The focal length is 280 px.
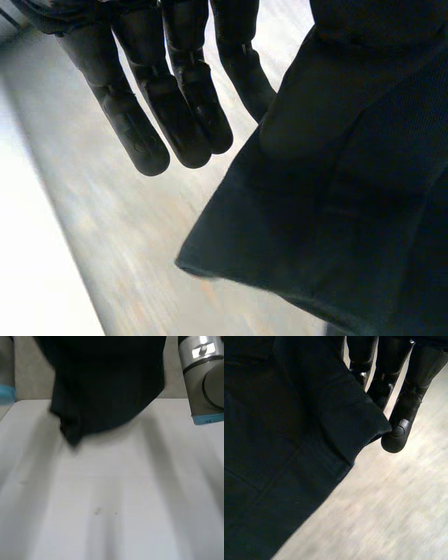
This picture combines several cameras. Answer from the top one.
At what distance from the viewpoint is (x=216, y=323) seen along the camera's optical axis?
0.517m

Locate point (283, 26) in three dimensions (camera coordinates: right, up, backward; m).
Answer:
(0.164, 0.403, -0.766)

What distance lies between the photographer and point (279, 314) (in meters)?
0.495

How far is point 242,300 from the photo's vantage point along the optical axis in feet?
1.706

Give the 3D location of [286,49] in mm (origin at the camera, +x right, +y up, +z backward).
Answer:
(168, 327, -739)

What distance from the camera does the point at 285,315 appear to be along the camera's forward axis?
49.2 cm

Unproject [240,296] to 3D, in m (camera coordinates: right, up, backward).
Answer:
(0.030, -0.243, -0.525)

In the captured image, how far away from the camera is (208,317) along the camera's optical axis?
0.529 m

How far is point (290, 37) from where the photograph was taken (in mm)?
748

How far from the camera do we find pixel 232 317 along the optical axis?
514 millimetres

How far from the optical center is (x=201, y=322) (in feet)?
1.748

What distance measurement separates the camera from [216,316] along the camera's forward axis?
1.713 feet
